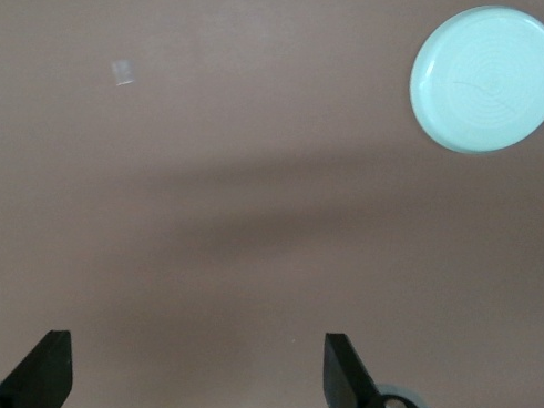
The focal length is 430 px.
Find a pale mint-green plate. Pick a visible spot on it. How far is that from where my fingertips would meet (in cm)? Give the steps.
Where the fingertips would meet: pixel (199, 342), depth ≈ 16.4 cm
Pale mint-green plate: pixel (486, 70), depth ≈ 51.9 cm
Ahead = object depth − fingertip depth = 51.9 − 16.4 = 35.5 cm
Right of the fingertips ≈ 32.8 cm
Down from the fingertips ≈ -19.6 cm
Straight-line distance = √(ahead² + right² + down²) = √(35.5² + 32.8² + (-19.6)²) = 52.2 cm
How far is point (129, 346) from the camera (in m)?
0.634
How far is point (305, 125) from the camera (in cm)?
55.4
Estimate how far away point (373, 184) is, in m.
0.568
